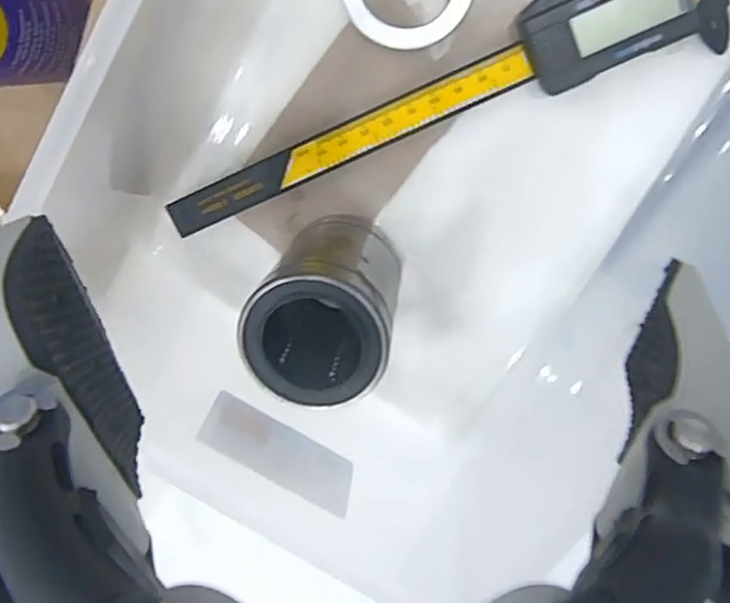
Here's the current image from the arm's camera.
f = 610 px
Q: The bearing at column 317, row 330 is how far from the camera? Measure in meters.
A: About 0.215 meters from the camera.
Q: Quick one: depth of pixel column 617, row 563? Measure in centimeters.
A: Approximately 7.4 centimeters.
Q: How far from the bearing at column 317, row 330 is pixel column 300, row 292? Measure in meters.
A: 0.024 meters
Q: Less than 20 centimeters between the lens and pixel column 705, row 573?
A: yep
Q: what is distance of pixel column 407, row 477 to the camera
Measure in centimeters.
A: Maybe 30.6 centimeters.
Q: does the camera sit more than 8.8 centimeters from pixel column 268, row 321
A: yep
